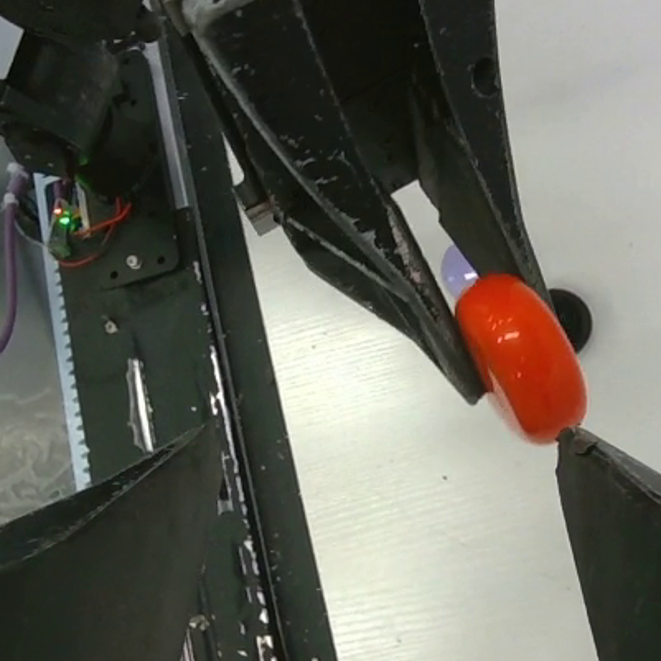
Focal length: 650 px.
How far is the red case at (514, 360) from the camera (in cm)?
17.0
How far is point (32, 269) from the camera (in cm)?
51.6
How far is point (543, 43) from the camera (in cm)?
47.7
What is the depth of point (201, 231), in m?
0.50
